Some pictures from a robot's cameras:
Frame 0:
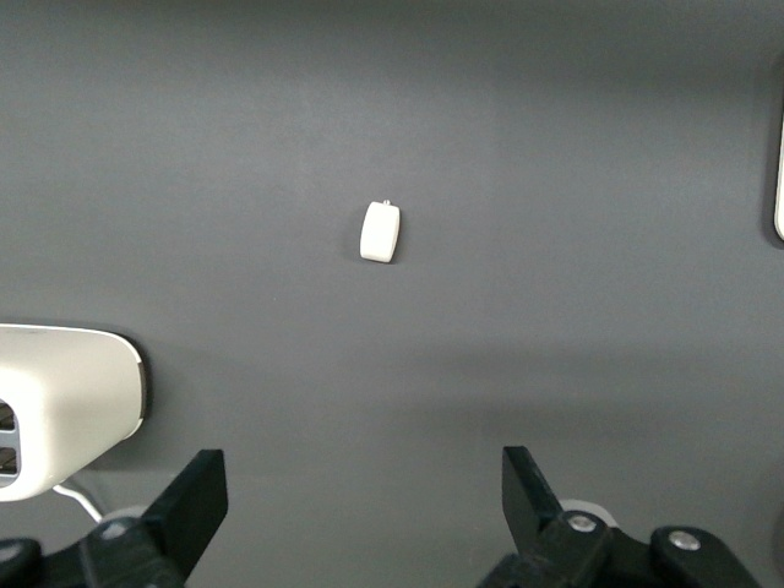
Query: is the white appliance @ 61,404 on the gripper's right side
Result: No.
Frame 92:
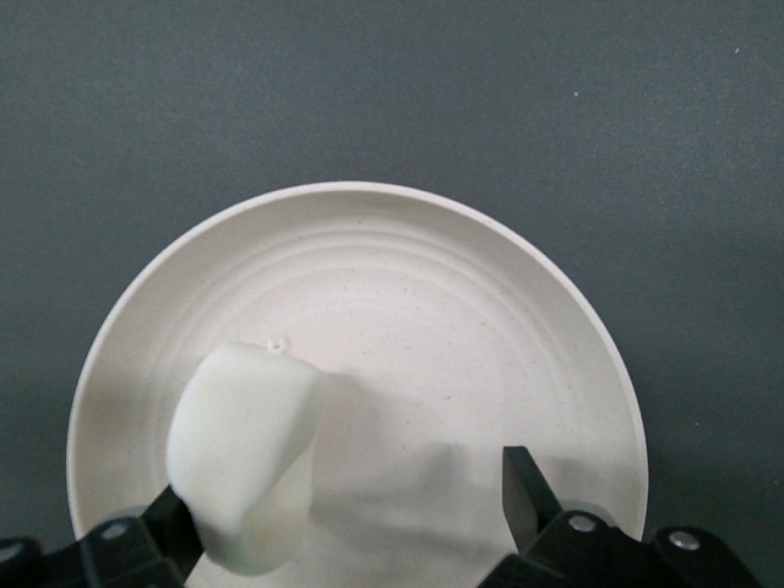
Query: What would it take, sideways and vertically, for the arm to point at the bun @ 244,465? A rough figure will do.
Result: Left 0.03 metres, up 0.02 metres.
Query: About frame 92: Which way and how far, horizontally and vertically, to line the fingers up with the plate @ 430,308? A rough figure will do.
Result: Right 0.02 metres, up 0.06 metres.
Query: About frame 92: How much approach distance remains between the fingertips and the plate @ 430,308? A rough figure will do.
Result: 0.02 metres.
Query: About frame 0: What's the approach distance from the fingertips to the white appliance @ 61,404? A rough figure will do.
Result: 0.26 metres.
